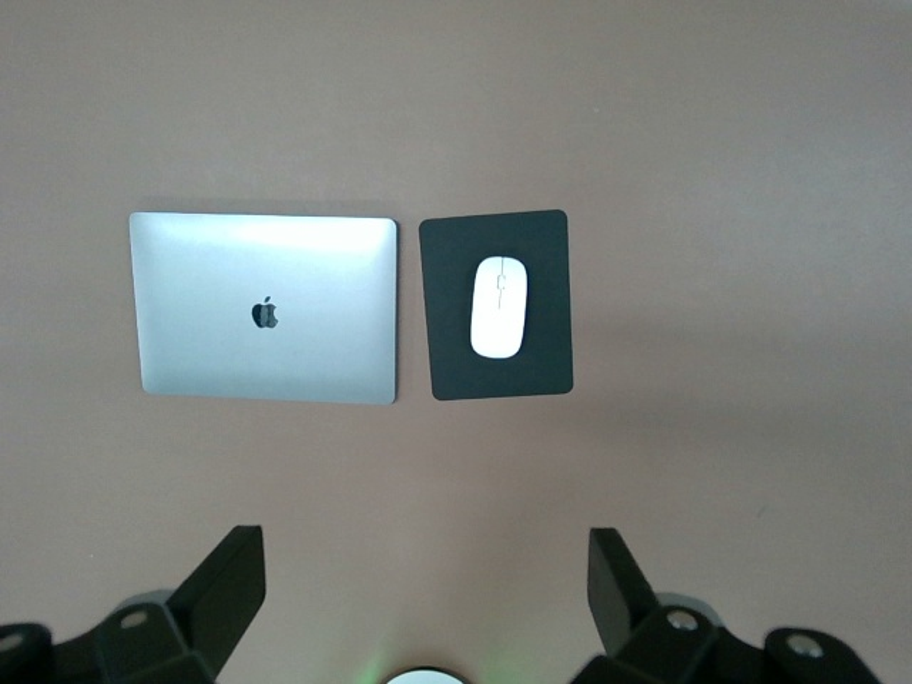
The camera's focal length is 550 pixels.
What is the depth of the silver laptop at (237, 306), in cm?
64.8
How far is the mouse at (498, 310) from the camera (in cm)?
61.5
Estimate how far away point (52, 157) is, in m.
0.618
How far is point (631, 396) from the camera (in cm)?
64.3
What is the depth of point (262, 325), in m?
0.636
